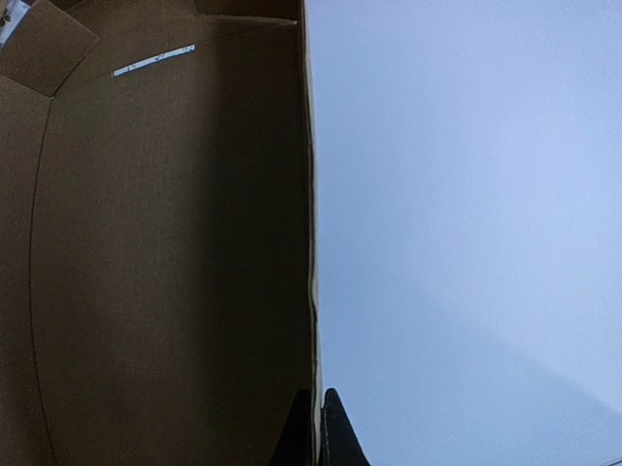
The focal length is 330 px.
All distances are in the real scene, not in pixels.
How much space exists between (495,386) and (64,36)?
77.4 centimetres

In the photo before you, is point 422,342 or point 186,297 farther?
point 422,342

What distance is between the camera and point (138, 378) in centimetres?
14.6

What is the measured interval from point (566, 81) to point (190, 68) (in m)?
0.694

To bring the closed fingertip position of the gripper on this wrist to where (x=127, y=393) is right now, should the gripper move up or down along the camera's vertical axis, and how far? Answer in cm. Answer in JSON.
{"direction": "down", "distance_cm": 3.5}

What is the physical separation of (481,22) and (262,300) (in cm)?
70.9

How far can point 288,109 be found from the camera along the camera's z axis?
16.8cm

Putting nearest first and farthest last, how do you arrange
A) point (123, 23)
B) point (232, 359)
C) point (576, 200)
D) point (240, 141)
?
point (232, 359) < point (240, 141) < point (123, 23) < point (576, 200)

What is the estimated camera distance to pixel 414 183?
0.572 meters

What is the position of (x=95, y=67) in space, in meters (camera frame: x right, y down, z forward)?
(-0.162, -0.122, 0.189)

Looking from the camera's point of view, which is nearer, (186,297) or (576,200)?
(186,297)

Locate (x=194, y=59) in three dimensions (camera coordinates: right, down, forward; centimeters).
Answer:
(-7.3, -10.7, 17.9)

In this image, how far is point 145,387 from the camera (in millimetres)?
144

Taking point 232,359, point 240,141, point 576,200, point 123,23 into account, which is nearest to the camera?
point 232,359

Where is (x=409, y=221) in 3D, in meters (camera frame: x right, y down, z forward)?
(0.173, -0.016, 0.573)

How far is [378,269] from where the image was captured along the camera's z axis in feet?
1.922

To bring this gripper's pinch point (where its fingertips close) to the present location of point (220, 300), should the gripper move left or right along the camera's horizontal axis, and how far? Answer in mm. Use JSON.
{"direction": "left", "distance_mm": 44}

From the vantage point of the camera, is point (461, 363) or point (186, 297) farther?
point (461, 363)

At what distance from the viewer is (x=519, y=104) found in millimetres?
518

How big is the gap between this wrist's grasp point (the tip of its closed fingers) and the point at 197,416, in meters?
0.084

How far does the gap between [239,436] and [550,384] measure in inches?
25.52

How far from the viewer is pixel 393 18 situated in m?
0.582

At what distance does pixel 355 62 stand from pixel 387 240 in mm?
358

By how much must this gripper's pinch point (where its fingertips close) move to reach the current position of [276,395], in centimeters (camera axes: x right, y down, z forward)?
(-1.8, 2.2, 4.4)

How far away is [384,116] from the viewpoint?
0.588m

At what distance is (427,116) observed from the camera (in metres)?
0.566

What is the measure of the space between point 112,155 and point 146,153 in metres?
0.030
